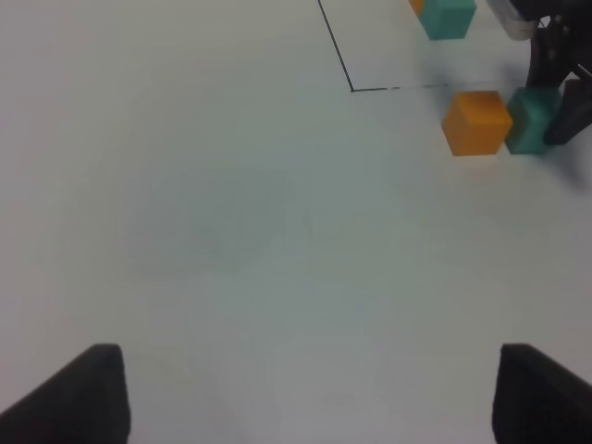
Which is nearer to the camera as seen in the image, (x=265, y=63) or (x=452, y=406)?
(x=452, y=406)

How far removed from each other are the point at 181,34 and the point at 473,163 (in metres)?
0.307

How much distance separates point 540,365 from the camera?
0.103 meters

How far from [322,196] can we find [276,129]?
0.084m

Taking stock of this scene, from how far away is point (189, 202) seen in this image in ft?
1.427

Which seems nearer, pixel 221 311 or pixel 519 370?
pixel 519 370

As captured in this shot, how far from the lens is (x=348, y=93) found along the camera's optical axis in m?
0.530

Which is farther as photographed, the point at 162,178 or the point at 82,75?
the point at 82,75

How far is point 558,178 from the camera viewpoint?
0.489 meters

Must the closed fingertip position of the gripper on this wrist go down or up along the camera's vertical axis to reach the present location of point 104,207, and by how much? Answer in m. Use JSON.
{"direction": "up", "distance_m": 0.043}

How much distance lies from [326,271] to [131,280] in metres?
0.137

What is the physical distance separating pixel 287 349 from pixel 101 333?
0.120 m

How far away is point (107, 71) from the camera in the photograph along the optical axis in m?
0.516

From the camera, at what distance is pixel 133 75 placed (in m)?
0.517

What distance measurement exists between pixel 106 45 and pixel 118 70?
0.039 metres

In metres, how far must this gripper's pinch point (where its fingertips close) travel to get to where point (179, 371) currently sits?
0.251

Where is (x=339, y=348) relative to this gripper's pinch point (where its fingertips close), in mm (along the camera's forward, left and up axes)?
(250, -22, -52)

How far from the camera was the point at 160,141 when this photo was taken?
471mm

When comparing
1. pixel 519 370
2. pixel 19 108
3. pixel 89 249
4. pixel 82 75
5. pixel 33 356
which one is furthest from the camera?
pixel 82 75

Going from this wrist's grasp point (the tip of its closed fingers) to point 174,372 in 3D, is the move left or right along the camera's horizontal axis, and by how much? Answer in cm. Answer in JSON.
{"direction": "left", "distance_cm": 8.2}

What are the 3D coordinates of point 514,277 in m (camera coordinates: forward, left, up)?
(0.422, -0.160, -0.039)

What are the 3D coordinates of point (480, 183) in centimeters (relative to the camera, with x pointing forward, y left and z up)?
(47.8, -15.2, 3.5)

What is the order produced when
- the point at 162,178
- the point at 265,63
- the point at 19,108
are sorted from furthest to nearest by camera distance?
the point at 265,63
the point at 19,108
the point at 162,178

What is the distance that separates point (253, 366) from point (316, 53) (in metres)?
0.335

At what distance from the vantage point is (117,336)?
0.363m

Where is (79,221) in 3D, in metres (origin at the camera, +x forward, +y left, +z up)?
(0.414, 0.163, 0.003)

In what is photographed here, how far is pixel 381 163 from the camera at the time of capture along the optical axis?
48.1 centimetres
